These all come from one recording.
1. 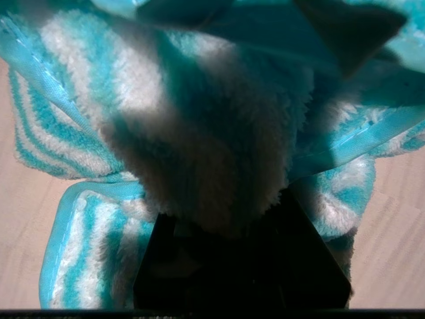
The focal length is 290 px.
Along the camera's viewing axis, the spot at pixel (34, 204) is 14.4 centimetres out.
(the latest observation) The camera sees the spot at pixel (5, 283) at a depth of 14.6 centimetres.
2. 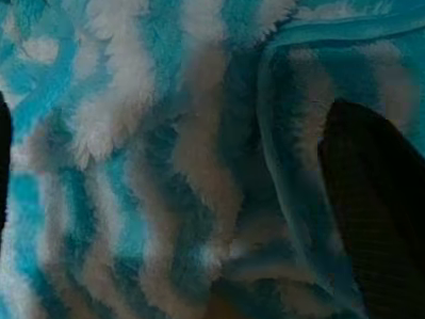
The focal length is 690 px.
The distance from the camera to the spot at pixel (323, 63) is 15.4 centimetres.
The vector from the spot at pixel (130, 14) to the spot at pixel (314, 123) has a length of 4.7 centimetres.
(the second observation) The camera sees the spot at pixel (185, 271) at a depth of 16.3 centimetres.
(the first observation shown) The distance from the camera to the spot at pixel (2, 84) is 14.3 centimetres.
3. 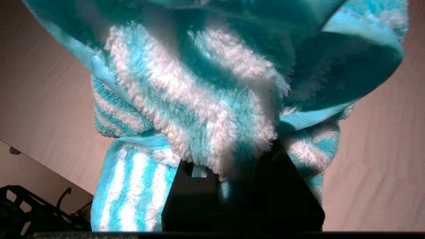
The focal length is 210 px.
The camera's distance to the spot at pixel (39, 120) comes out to 32.1 centimetres.
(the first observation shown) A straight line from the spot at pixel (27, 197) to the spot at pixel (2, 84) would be 6.0 centimetres long.
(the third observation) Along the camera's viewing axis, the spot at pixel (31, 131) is 31.8 centimetres out.
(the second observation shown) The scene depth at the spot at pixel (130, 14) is 14.3 centimetres.
